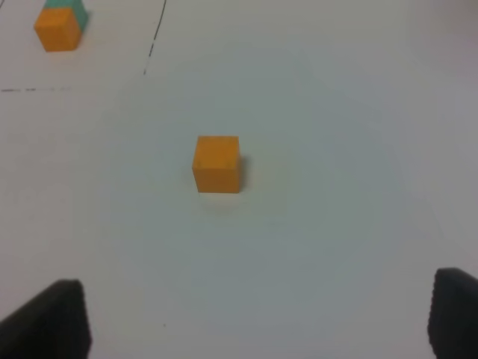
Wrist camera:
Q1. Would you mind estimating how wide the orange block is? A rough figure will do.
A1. 5 cm

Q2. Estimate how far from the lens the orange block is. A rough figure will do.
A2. 41 cm

